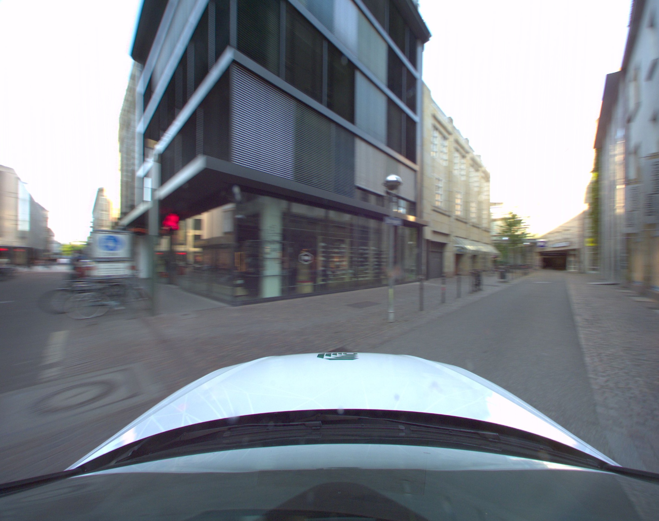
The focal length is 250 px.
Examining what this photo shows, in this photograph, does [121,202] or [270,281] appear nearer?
[270,281]

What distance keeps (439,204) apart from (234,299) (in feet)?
60.5

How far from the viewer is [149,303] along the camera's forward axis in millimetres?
7263

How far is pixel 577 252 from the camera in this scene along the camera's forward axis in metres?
36.2

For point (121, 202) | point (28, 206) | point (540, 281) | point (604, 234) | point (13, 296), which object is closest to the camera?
point (13, 296)

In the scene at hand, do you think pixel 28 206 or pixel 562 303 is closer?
pixel 562 303

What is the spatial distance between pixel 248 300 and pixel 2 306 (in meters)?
8.43

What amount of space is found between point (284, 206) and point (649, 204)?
41.8 feet

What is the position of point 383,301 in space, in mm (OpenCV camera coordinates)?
(1732, 1498, 8743)

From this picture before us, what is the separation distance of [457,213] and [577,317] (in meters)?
19.1

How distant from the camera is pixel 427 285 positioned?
1429 centimetres

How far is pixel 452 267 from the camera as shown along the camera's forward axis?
22.1 meters

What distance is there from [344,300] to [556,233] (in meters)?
45.8

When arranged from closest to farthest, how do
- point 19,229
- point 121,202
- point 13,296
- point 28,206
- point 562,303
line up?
point 562,303 → point 13,296 → point 121,202 → point 19,229 → point 28,206

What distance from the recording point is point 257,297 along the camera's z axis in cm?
840

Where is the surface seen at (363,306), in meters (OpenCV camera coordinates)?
(0.94, 1.49, 7.93)

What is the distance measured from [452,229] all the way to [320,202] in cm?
1631

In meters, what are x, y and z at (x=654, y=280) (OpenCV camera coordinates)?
(13.55, 0.90, 10.44)

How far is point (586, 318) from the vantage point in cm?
631

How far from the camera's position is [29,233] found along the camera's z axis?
5644 cm

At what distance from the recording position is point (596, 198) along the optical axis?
24.1m

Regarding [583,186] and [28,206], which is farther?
[28,206]

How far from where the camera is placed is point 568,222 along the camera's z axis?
3512 cm
